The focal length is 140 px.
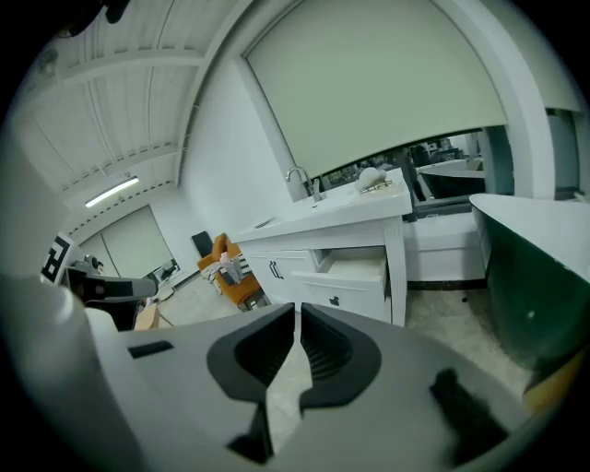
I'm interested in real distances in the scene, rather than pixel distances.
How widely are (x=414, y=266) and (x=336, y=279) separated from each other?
2.556 ft

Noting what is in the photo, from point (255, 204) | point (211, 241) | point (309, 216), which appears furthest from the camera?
point (211, 241)

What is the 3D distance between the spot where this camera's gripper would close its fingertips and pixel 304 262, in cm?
52.4

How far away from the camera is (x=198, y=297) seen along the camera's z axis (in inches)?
86.89

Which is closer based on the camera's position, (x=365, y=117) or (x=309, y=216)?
(x=309, y=216)

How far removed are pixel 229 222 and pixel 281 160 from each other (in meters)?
1.50

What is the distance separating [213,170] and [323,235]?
2068 millimetres

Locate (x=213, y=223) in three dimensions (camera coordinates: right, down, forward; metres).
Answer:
(-1.792, -0.282, 2.691)

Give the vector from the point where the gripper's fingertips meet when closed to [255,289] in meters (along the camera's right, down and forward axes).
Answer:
(-0.429, 0.494, 1.262)

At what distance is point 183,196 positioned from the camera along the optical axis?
3585 mm

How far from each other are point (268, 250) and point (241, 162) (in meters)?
1.11

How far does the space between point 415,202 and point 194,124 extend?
10.398ft

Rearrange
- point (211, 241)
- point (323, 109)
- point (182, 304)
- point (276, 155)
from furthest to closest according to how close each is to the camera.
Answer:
1. point (211, 241)
2. point (182, 304)
3. point (276, 155)
4. point (323, 109)

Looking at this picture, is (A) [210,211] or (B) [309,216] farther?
(A) [210,211]

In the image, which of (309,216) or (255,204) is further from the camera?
(255,204)

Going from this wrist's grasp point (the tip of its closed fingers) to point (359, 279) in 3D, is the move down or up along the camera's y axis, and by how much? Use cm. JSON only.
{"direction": "down", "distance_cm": 5.6}

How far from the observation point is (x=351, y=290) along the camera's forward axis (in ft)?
1.18

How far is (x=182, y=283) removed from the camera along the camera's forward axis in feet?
11.26

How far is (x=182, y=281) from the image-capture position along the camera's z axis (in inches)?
135.45

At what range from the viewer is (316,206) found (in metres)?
0.82

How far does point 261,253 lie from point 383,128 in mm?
1101

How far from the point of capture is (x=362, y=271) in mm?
464

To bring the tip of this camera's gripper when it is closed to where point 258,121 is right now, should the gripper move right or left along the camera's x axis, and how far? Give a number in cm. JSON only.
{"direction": "left", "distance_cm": 32.0}

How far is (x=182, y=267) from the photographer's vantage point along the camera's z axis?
347.8 cm

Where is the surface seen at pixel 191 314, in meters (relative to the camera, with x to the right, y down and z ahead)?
(-1.665, 1.225, 1.694)

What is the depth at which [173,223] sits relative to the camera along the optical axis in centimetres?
337.8

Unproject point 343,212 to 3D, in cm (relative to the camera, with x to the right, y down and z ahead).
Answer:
(12.6, -6.7, 36.8)
